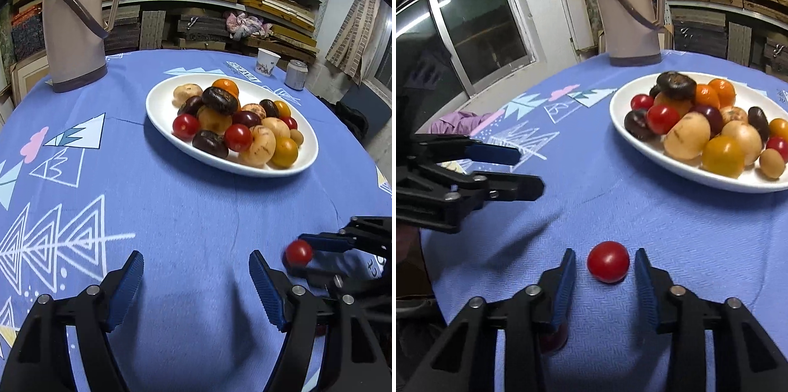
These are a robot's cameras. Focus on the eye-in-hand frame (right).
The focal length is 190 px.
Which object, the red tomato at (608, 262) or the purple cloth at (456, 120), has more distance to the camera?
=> the purple cloth
